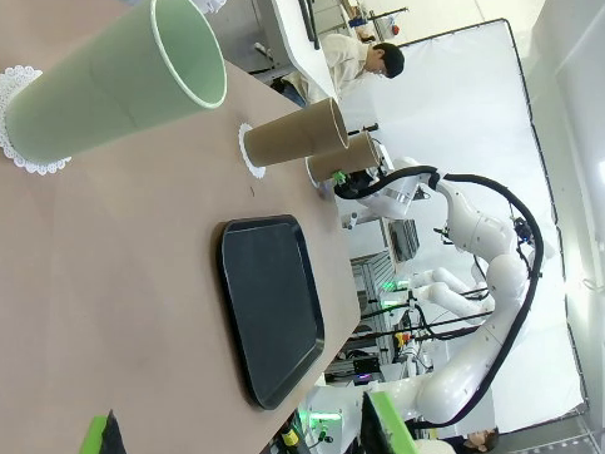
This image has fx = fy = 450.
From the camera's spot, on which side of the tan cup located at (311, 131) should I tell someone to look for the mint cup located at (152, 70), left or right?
Left.
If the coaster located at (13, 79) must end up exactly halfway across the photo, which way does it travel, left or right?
Right.
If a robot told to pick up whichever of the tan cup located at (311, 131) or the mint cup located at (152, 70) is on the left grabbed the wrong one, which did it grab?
The tan cup.
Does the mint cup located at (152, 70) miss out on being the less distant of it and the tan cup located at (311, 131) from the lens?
No.
